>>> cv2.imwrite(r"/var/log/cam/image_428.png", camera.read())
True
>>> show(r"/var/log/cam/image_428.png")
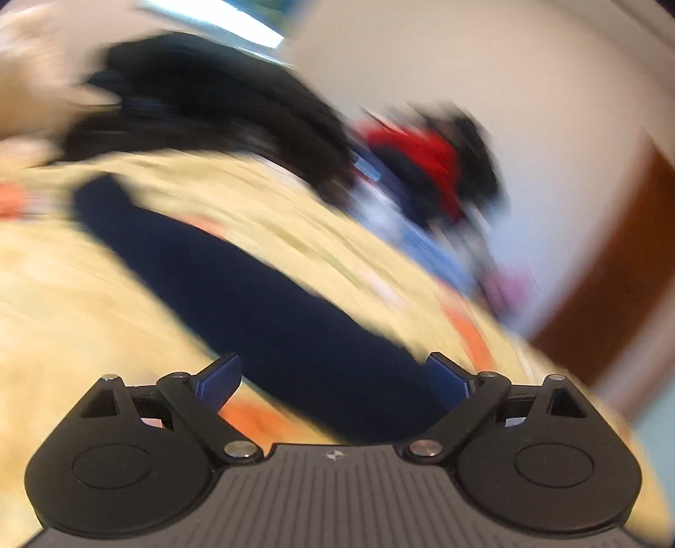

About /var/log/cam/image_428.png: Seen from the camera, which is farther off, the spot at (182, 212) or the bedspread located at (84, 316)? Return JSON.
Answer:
{"value": "spot at (182, 212)"}
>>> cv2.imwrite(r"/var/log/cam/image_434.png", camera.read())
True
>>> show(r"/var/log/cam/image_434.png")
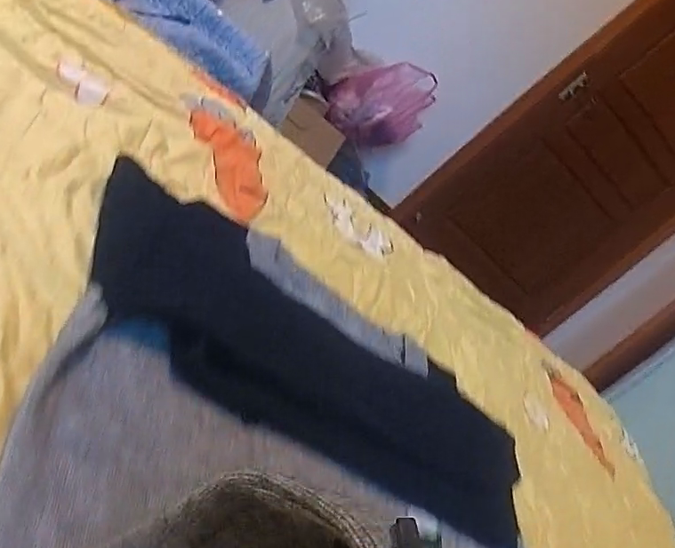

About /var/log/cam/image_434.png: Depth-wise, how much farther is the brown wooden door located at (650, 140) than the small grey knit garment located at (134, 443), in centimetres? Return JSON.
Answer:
{"value_cm": 213.8}
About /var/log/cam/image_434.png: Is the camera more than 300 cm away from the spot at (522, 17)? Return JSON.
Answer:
{"value": false}
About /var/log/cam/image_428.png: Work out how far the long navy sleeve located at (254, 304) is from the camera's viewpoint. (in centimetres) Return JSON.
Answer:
{"value_cm": 24.3}
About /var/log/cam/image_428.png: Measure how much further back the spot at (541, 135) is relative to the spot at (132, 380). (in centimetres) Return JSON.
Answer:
{"value_cm": 157.7}
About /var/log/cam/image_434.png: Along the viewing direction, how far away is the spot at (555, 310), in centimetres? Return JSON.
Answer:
{"value_cm": 286.1}
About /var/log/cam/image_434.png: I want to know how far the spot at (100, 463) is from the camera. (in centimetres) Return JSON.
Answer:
{"value_cm": 28.1}
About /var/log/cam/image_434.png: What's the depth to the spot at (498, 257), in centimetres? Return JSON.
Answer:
{"value_cm": 272.8}
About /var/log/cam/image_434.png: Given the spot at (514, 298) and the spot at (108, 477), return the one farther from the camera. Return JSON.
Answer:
{"value": "spot at (514, 298)"}
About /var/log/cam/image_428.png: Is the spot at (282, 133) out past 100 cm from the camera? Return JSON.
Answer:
{"value": false}
